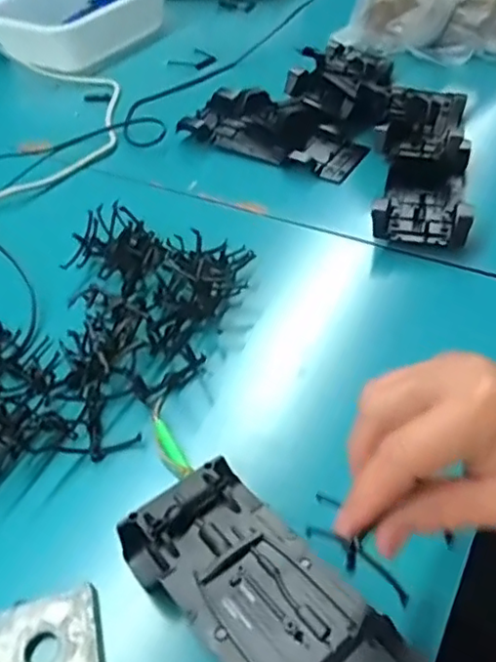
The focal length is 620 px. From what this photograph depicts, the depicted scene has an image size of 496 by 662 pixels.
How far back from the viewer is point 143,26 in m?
0.924

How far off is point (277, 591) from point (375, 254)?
0.989ft

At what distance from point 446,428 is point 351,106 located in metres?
0.445

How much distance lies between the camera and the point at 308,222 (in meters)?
0.543

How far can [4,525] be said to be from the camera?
16.01 inches

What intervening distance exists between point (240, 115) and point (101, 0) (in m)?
0.401

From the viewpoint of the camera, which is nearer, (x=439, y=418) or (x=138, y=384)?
(x=439, y=418)

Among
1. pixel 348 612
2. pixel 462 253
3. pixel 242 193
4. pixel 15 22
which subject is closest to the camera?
pixel 348 612

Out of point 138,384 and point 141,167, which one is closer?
point 138,384

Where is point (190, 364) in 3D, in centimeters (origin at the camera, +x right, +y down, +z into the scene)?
(-4.1, 2.4, 45.4)

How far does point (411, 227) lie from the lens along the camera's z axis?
0.506 m

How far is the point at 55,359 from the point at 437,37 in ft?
1.956

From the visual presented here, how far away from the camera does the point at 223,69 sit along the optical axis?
0.792 m

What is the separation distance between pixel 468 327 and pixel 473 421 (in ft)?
0.978

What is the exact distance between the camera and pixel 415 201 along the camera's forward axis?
534 millimetres

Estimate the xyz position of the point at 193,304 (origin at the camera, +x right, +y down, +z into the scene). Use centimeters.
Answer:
(-4.1, -2.1, 47.2)

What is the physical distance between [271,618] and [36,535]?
0.185 m

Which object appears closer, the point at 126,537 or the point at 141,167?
the point at 126,537

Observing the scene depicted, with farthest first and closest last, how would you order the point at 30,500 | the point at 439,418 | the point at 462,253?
the point at 462,253 > the point at 30,500 > the point at 439,418

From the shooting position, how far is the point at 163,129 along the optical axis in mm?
656

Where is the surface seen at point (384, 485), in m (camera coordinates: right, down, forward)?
(0.057, 0.065, 0.262)

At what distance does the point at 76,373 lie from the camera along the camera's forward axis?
446 mm

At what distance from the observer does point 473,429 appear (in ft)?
0.835
